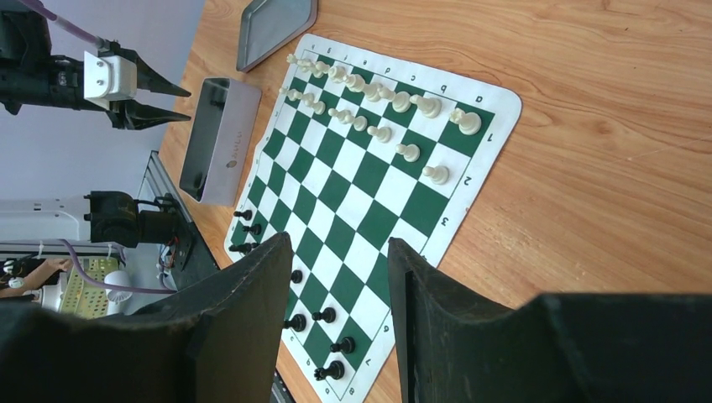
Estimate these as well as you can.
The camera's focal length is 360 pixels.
Query: what sideways move puts the gripper in line with the board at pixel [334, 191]? Give it in inches. Count right as positive.
Result: -0.6
Query: Give me the side offset to the black pawn at pixel [327, 315], measured from the fingertips. Give it in inches. Use signs: + is right.
Result: -0.8
Query: What is the projected distance from the fingertips to the board along the approach direction? Give it in inches.
Result: 7.0
